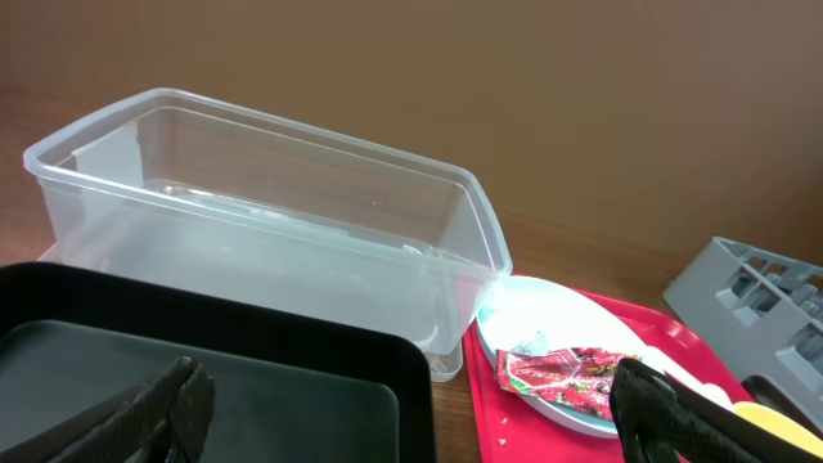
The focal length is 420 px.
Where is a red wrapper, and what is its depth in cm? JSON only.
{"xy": [567, 374], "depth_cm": 32.0}
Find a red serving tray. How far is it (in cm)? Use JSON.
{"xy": [521, 437], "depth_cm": 29.9}
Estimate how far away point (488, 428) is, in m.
0.297
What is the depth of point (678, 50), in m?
0.547
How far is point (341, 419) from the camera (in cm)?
26.9
